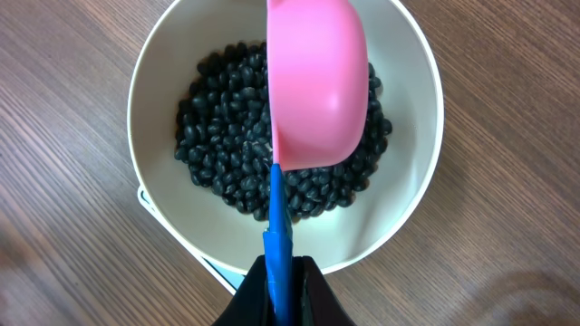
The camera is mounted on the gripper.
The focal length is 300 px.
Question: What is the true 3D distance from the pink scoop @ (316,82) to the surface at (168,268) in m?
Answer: about 0.258 metres

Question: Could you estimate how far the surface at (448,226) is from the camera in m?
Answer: about 0.234 metres

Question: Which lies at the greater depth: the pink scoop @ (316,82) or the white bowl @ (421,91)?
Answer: the white bowl

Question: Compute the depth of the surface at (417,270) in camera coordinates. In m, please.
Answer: about 0.241 metres

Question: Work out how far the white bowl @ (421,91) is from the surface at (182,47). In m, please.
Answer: about 0.140 metres

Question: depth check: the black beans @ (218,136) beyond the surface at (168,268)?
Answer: no

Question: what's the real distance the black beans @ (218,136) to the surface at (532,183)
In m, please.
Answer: about 0.236 metres

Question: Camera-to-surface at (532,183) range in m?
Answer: about 0.220 metres

